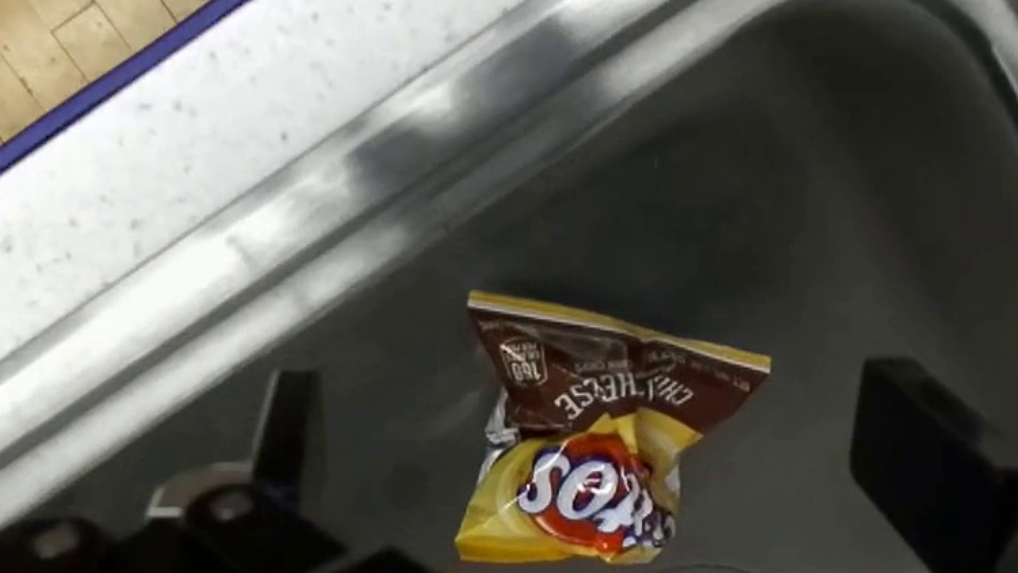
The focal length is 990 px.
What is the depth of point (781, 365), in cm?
43.5
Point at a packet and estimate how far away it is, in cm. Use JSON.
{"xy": [619, 391], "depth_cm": 37.1}
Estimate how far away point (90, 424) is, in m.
0.283
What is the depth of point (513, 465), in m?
0.396
